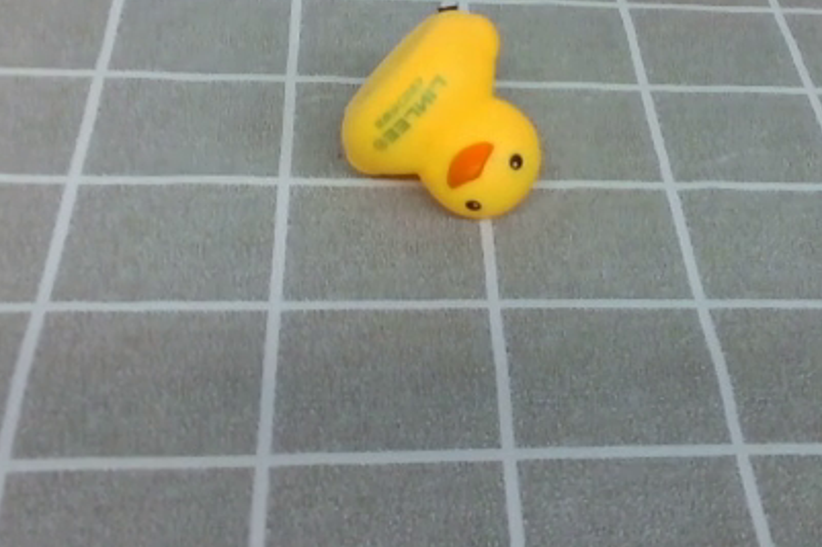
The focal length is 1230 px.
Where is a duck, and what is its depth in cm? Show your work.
Position in the image: (441, 121)
Edge pixels: (372, 72), (540, 148)
Apparent size = √((540 - 372)² + (148 - 72)²) = 184 px
Real size ≈ 4.5 cm
Depth = focal length × real size / apparent size = 1230 × 4.5 / 184 = 30.1 cm
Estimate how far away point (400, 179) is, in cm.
31.7
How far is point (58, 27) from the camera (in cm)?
34.9
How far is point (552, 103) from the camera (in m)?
0.349
